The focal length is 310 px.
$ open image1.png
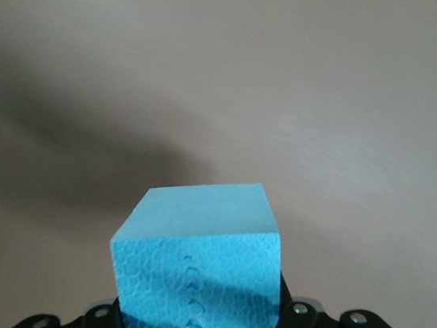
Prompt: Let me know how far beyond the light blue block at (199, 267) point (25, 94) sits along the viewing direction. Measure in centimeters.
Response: 14.8 cm

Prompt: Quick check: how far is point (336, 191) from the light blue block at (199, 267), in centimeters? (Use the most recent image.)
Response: 19.6 cm

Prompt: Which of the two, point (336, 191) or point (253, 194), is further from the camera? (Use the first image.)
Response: Point (336, 191)

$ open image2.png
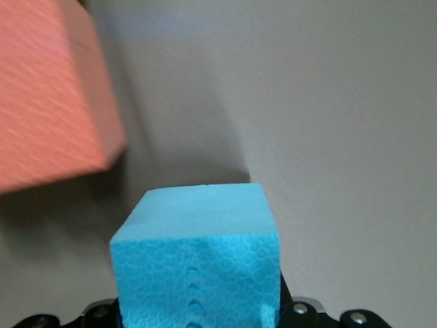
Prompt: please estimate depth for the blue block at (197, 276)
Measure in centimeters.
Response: 10.5 cm

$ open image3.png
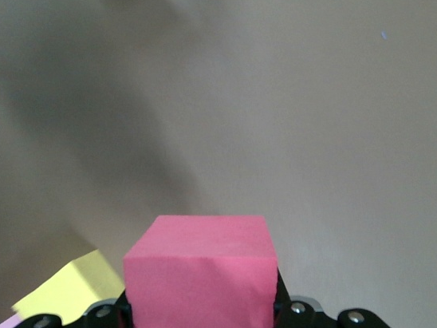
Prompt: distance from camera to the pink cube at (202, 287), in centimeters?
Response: 11.9 cm

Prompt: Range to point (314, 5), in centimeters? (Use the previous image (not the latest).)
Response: 15.7 cm

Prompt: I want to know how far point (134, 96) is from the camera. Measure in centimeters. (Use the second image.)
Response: 15.2 cm

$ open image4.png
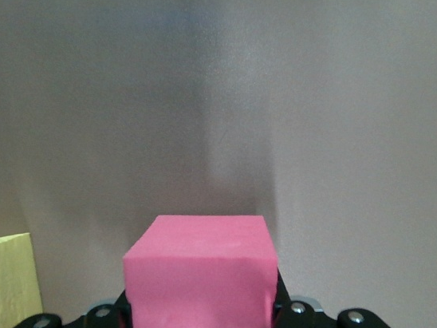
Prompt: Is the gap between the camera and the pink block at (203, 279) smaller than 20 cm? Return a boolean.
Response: True

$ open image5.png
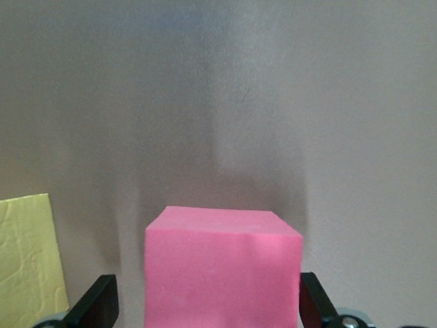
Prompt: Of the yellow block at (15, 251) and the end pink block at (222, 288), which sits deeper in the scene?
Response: The yellow block

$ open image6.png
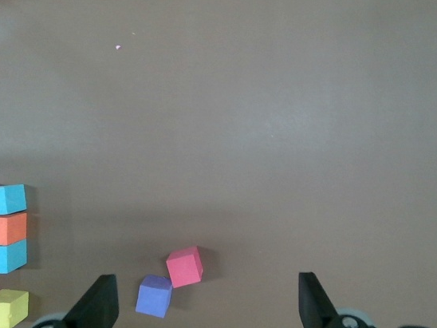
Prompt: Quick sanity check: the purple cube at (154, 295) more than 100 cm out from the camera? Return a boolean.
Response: False

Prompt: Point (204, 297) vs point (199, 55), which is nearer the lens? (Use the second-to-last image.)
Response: Point (204, 297)

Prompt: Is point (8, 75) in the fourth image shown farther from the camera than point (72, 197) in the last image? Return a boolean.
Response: False

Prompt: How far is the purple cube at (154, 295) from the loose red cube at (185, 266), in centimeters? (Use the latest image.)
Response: 8.9 cm

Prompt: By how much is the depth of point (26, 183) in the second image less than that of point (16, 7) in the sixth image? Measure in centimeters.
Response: 61.0 cm

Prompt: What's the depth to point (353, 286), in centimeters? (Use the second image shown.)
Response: 19.7 cm

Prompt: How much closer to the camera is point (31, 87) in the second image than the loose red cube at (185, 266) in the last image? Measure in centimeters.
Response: 54.2 cm

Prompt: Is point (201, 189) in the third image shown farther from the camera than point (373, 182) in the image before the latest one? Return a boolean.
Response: True

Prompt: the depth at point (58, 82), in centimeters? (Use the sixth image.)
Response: 70.1 cm

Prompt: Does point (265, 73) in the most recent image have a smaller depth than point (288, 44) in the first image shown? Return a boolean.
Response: False

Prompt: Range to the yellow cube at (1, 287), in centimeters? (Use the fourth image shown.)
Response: 14.8 cm

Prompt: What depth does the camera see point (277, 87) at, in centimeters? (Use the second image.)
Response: 16.2 cm

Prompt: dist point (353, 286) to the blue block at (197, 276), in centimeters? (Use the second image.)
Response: 13.9 cm

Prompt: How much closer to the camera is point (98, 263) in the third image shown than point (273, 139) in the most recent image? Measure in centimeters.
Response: 36.3 cm

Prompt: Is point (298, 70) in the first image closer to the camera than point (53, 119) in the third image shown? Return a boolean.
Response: True

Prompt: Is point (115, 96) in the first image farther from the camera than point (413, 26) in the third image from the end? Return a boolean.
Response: True

